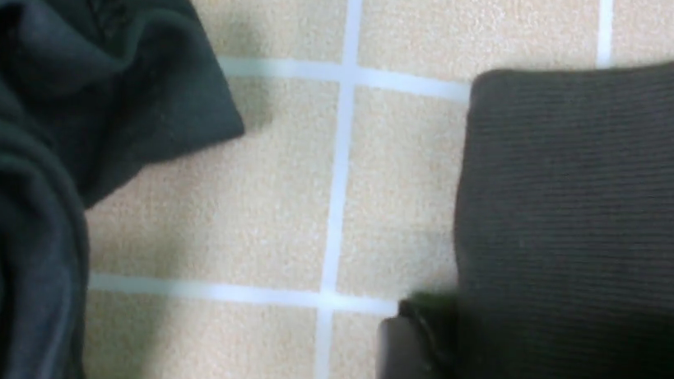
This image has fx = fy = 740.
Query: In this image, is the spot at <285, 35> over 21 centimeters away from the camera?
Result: No.
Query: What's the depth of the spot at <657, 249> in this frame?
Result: 0.118 meters.
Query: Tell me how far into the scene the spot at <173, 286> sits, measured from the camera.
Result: 0.118 meters.
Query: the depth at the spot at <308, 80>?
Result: 0.125 meters.
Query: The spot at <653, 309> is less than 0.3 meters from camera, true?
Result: Yes.
